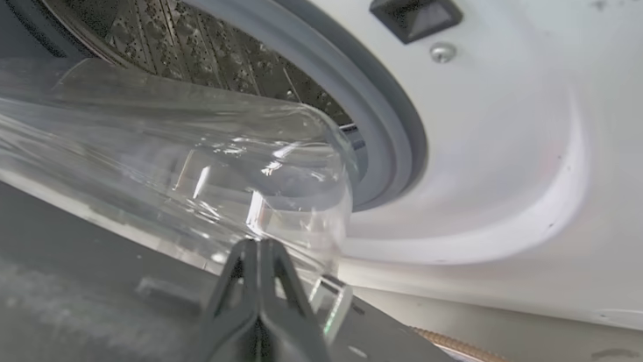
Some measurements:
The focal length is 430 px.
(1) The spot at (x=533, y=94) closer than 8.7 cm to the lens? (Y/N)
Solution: N
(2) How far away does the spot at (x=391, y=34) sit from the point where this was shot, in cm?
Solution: Around 17.6 cm.
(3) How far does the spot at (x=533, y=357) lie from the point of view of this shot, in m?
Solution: Somewhere near 0.533 m.
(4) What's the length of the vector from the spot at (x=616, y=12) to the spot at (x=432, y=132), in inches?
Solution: About 4.6 in, straight-line.
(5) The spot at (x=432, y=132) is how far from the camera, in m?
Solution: It's 0.237 m away.
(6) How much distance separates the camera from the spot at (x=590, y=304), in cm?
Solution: Somewhere near 39.8 cm.
